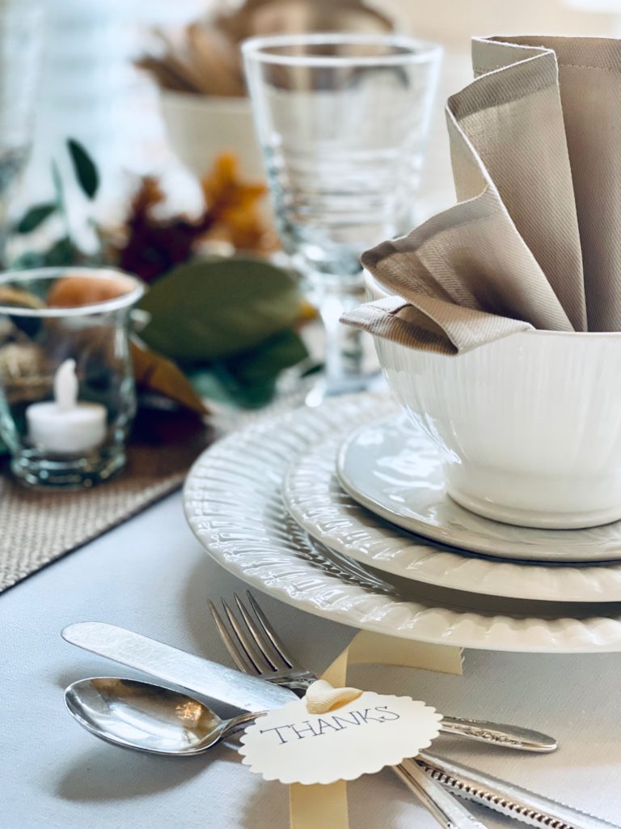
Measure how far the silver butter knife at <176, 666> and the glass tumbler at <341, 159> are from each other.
My estimate is 0.418m.
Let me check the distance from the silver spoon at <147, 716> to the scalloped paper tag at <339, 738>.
approx 0.064m
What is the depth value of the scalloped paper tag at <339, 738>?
I'd estimate 0.456m.
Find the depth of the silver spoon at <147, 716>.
It's 0.479m away.
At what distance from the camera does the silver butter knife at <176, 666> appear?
Maybe 0.495m.
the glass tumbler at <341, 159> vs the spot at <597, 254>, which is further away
That would be the glass tumbler at <341, 159>.
